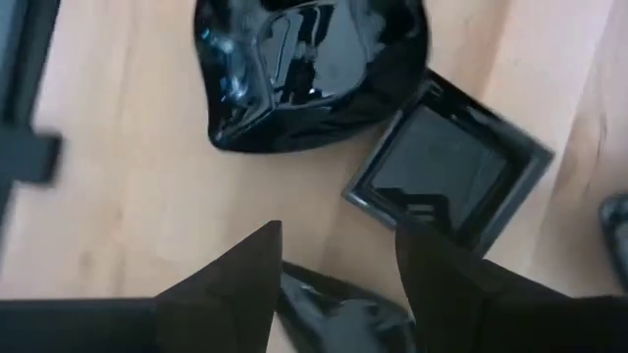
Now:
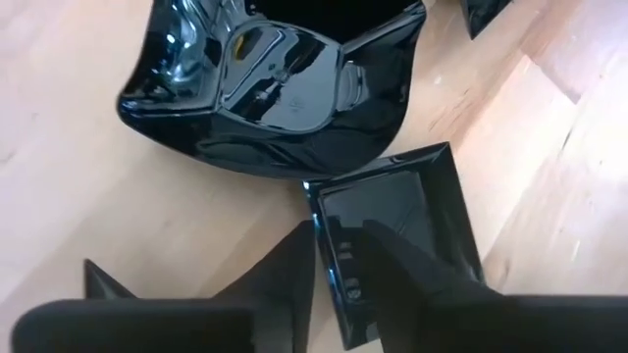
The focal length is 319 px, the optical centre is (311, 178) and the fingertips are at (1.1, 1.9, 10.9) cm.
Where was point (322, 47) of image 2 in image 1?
[331, 9]
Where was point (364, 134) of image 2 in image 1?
[398, 69]
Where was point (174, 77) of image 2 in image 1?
[238, 94]
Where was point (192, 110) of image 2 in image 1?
[258, 117]
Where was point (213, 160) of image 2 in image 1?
[290, 148]
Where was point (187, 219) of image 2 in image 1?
[290, 196]
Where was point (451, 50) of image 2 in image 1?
out of view
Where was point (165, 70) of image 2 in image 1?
[229, 91]
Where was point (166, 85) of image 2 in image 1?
[236, 104]
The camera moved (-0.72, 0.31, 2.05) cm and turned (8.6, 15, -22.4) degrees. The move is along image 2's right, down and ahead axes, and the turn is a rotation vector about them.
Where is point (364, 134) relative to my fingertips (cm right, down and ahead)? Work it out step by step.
Same point in image 1: (398, 69)
Lens distortion: small
Without the rotation = (398, 69) rotated by (-8.6, -15, 22.4) degrees = (336, 145)
Shift in x = 336 - 364 = -28 px
Pixels from centre = 336 - 311 = 25 px
Depth = (focal length * move right - pixels from centre * move ahead) / shift = (319 * (-0.72) - 25 * 2.05) / (-28) = (-229.68 - 51.25) / (-28) = -280.93 / (-28) = 10.0 cm
Right of the camera = (x - centre x) * depth / focal length = (364 - 311) * 10.0 / 319 = 1.7 cm
Down from the camera = (y - centre y) * depth / focal length = (134 - 178) * 10.0 / 319 = -1.4 cm
From the fingertips = (right, down, depth) - fingertips = (1.7, -1.4, 10.0) - (1.1, 1.9, 10.9) = (0.6, -3.3, -0.9) cm
Between the fingers? no
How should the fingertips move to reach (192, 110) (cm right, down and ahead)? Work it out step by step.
Same point in image 1: (258, 117)
Lens distortion: small
Without the rotation = (258, 117) rotated by (-8.6, -15, 22.4) degrees = (191, 129)
Shift in y = 129 - 110 = 19 px
Pixels from centre = 129 - 178 = -49 px
Depth = (focal length * move down - pixels from centre * move ahead) / shift = (319 * 0.31 - (-49) * 2.05) / 19 = (98.89 - (-100.45)) / 19 = 199.34 / 19 = 10.5 cm
Right of the camera = (x - centre x) * depth / focal length = (192 - 311) * 10.5 / 319 = -3.9 cm
Down from the camera = (y - centre y) * depth / focal length = (110 - 178) * 10.5 / 319 = -2.2 cm
From the fingertips = (right, down, depth) - fingertips = (-3.9, -2.2, 10.5) - (1.1, 1.9, 10.9) = (-5.0, -4.1, -0.4) cm
Between the fingers? no
